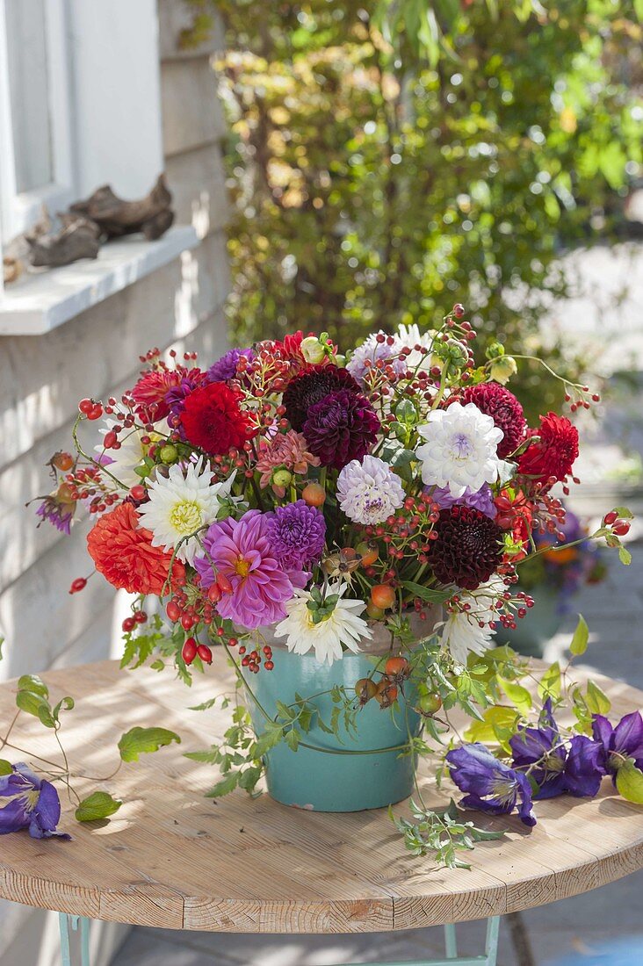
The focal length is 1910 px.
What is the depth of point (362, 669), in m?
1.794
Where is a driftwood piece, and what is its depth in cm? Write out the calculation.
Location: (128, 212)
Endpoints: (69, 212), (173, 212)
Span in the image = 173 - 69 = 104 px
Real span ≈ 15.5 cm
Depth = focal length × real span / span in the image = 1910 × 15.5 / 104 = 284.7 cm
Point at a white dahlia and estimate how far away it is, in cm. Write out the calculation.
Location: (183, 508)
Endpoints: (157, 546), (207, 470)
Span in the image = √((207 - 157)² + (546 - 470)²) = 91 px
Real span ≈ 8.2 cm
Depth = focal length × real span / span in the image = 1910 × 8.2 / 91 = 172.1 cm
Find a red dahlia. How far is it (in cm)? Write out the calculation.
Location: (130, 553)
Endpoints: (97, 522), (163, 586)
Span in the image = √((163 - 97)² + (586 - 522)²) = 92 px
Real span ≈ 8.4 cm
Depth = focal length × real span / span in the image = 1910 × 8.4 / 92 = 174.4 cm
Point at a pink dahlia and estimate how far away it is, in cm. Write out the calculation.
Location: (248, 571)
Endpoints: (221, 520), (272, 622)
Span in the image = √((272 - 221)² + (622 - 520)²) = 114 px
Real span ≈ 10.2 cm
Depth = focal length × real span / span in the image = 1910 × 10.2 / 114 = 170.9 cm
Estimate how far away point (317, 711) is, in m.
1.811
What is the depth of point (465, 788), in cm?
182.6
